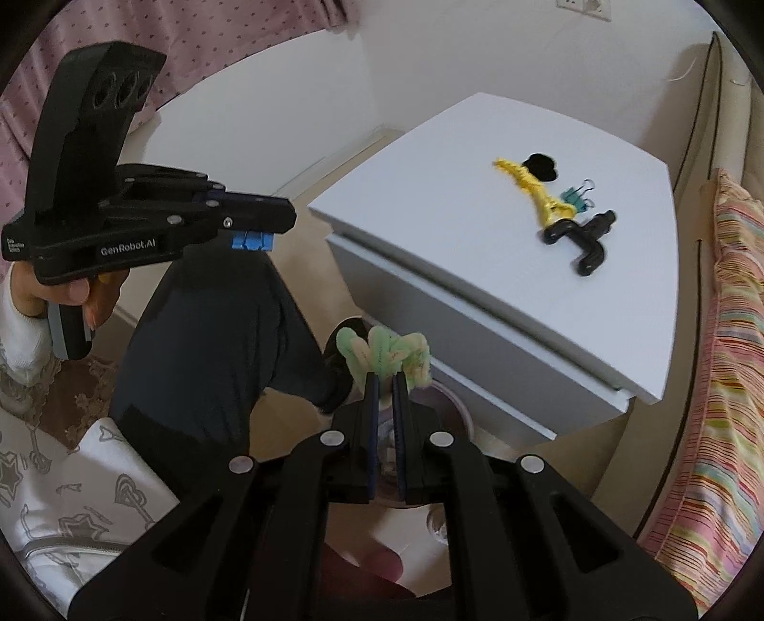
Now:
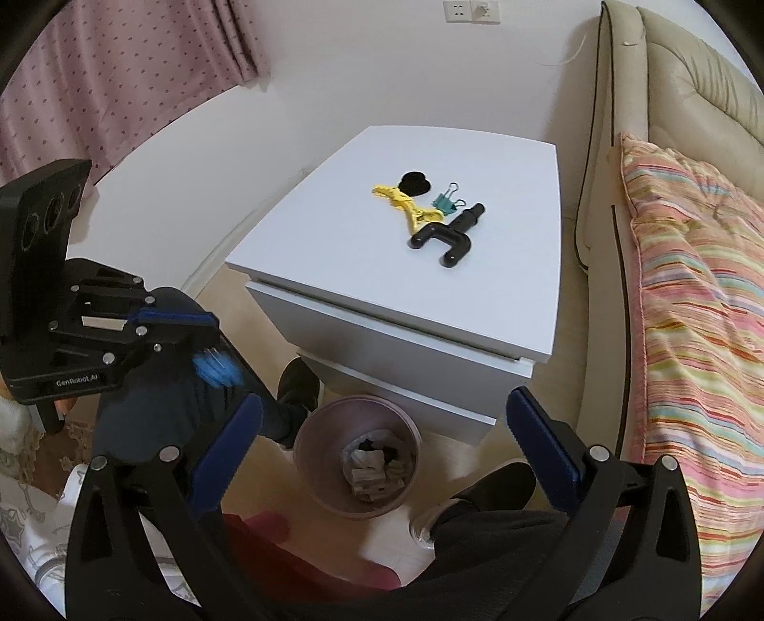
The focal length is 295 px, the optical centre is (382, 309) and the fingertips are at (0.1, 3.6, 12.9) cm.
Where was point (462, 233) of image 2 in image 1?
[595, 239]
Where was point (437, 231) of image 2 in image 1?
[572, 230]
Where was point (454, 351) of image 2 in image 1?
[562, 368]
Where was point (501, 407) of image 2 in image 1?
[572, 429]
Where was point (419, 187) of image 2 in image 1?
[547, 174]
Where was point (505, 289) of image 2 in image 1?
[630, 315]
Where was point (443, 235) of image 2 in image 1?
[577, 236]
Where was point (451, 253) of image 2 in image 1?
[587, 261]
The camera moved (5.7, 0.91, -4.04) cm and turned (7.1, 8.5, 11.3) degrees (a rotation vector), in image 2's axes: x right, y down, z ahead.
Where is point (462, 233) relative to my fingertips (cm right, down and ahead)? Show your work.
Match in image 1: (595, 239)
Lens distortion: too large to triangulate
Depth ≈ 25.6 cm
Right of the camera ≈ 7.4 cm
Down from the camera ≈ -7.0 cm
Offset = (right, down, depth) − fingertips = (7.4, -7.0, 25.6) − (0.1, 3.6, 12.9) = (7.3, -10.6, 12.7) cm
If I closed now, would that point be between the fingertips? no
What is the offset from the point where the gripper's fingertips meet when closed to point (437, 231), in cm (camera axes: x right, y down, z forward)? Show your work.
Match in image 1: (572, 230)
Lens distortion: too large to triangulate
Depth ≈ 26.3 cm
Right of the camera ≈ 5.1 cm
Down from the camera ≈ -7.3 cm
Offset = (right, down, depth) − fingertips = (5.1, -7.3, 26.3) − (0.1, 3.6, 12.9) = (5.0, -10.9, 13.4) cm
If I closed now, would that point be between the fingertips? no
